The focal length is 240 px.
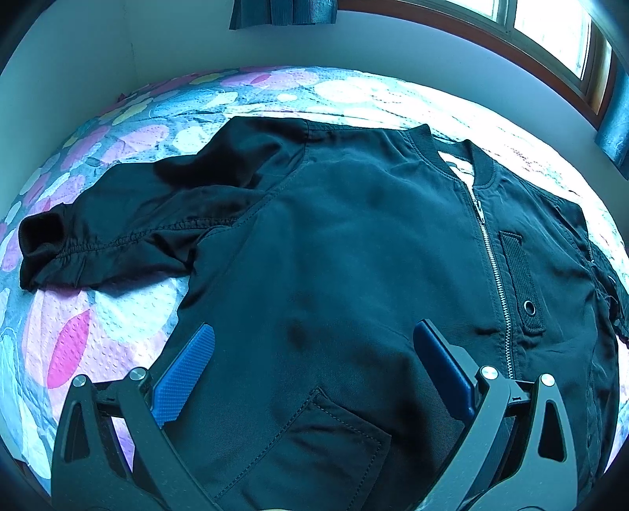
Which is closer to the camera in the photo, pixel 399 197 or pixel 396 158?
pixel 399 197

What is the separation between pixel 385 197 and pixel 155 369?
20.7 centimetres

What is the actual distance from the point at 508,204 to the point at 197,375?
339mm

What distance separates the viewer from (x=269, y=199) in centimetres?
18.8

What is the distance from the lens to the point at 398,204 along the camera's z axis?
20.3 cm

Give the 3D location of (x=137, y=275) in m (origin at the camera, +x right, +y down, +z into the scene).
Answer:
(-0.137, 0.016, 0.153)

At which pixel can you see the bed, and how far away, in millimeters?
(117, 314), 137 millimeters

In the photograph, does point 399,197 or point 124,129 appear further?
point 124,129

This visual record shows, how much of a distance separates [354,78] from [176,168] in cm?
43.4

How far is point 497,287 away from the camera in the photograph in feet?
0.512

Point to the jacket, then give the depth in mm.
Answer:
(354, 244), 174 mm

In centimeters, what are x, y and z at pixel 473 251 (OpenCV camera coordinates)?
(13.7, -0.3, 17.6)

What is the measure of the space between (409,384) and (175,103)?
1.956ft

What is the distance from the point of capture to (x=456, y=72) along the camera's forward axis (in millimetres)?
499

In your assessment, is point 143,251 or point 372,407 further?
point 143,251

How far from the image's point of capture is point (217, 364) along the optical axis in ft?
0.384

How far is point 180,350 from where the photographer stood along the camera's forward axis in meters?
0.084

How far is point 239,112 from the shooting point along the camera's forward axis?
13.24 inches

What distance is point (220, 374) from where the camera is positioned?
0.115m
